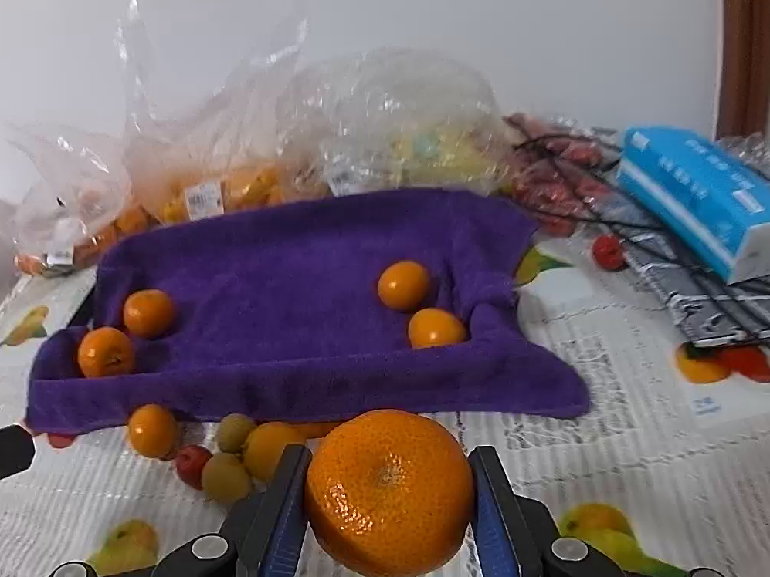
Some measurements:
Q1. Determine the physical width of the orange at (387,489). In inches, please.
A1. 1.5 inches

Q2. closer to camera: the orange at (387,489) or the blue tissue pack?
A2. the orange

